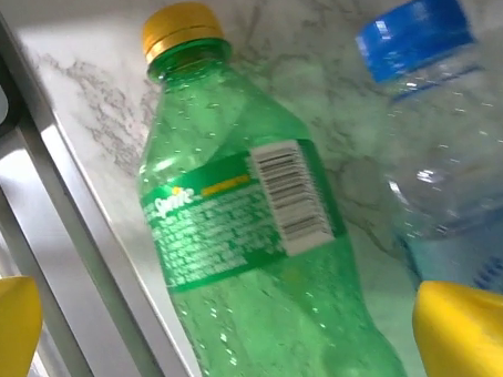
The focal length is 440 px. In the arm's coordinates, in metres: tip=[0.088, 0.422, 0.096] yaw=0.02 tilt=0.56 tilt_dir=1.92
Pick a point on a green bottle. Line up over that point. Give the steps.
Green bottle: at (250, 237)
Going straight down, the gripper lands at: (245, 276)
Gap right in the image: about 0.001 m
Gap up in the image: about 0.011 m
Image right, in the arm's axes = (cos(yaw), sin(yaw)) = (cos(0.02), sin(0.02)) = (1.000, 0.020)
Image up, in the arm's axes = (-sin(yaw), cos(yaw)) = (-0.020, 1.000)
Move = gap right * image right + gap up * image up = 0.001 * (1.000, 0.020) + 0.011 * (-0.020, 1.000) = (0.001, 0.011) m
Goal = tip + move = (0.088, 0.422) + (0.001, 0.011) = (0.089, 0.433) m
Distance to move = sqrt(0.001^2 + 0.011^2) = 0.011 m
Lined up already (within 0.02 m)? 0.011 < 0.02, so yes
